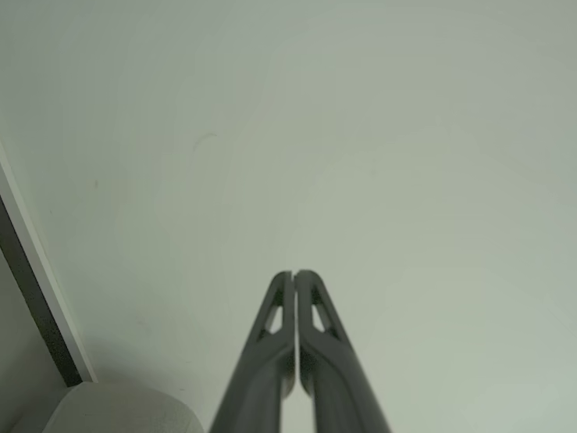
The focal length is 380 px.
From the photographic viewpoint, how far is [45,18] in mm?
486

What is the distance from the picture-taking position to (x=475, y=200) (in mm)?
581

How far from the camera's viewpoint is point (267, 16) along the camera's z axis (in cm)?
48.1

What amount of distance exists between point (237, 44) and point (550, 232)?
54.4 cm

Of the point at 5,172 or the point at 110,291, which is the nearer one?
the point at 5,172

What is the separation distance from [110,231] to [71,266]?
112 mm

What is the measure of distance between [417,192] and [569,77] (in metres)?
0.235

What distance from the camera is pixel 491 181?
0.566m

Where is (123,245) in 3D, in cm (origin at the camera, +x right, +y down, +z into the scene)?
(-27.5, 4.9, 63.5)

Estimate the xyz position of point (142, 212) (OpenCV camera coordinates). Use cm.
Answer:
(-23.0, -0.6, 60.5)

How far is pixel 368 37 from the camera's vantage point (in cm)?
48.8

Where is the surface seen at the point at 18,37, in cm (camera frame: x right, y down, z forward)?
(-34.5, -22.8, 49.6)

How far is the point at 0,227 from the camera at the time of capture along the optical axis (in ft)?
2.023

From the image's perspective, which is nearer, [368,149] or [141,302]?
[368,149]

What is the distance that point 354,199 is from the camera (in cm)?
58.5

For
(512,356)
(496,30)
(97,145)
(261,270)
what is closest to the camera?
(496,30)

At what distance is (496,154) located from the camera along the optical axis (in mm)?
548

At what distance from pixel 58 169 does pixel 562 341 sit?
0.932m

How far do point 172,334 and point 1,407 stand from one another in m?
0.309

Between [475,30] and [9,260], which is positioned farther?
[9,260]

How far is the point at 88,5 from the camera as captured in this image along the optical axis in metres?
0.478

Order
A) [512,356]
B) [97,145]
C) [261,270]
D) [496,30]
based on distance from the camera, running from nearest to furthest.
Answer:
1. [496,30]
2. [97,145]
3. [261,270]
4. [512,356]

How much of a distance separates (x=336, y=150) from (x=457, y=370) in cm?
52.7
